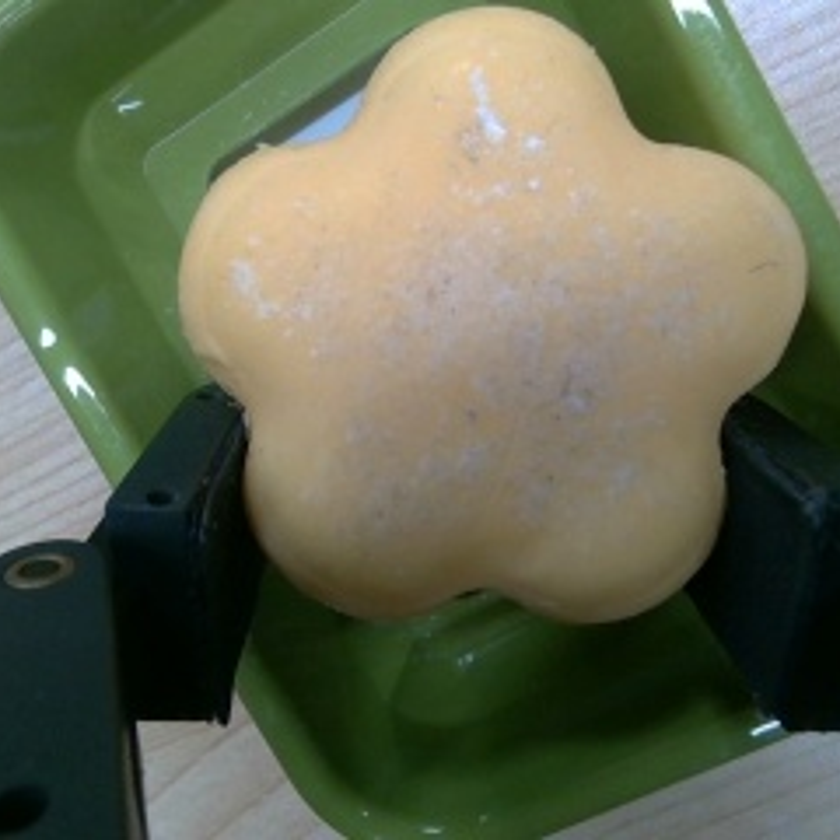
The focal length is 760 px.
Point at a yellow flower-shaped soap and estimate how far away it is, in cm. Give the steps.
Pixel: (495, 285)
Endpoints: (295, 578), (642, 139)
Apparent size = sqrt((642 - 295)^2 + (578 - 139)^2) = 560 px
True size ≈ 5.5 cm
Depth = focal length * true size / apparent size = 760 * 5.5 / 560 = 7.5 cm
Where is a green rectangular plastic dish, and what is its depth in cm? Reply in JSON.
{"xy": [467, 722], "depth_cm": 11.8}
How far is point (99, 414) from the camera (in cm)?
9.6
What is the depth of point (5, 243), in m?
0.096
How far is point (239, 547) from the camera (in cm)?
8.1
